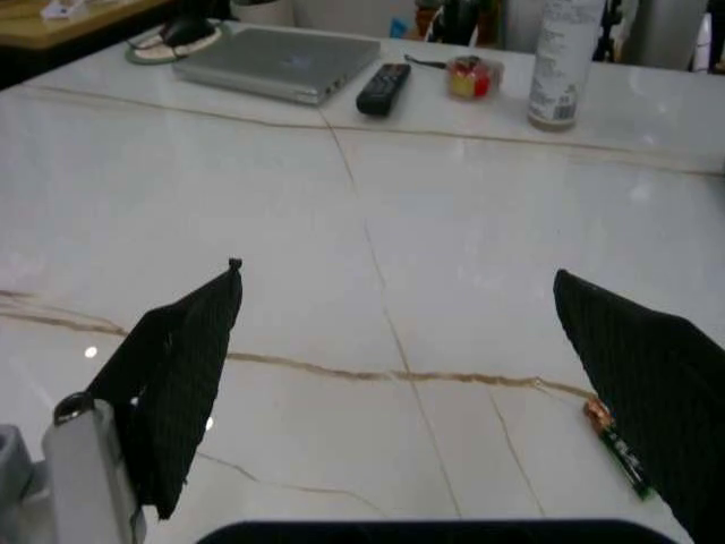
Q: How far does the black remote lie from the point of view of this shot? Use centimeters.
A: 46.5 cm
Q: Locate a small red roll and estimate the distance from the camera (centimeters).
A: <470, 77>, 46.5 cm
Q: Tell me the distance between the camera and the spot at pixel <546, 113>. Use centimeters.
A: 39.9 cm
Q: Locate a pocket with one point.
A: Not in this picture
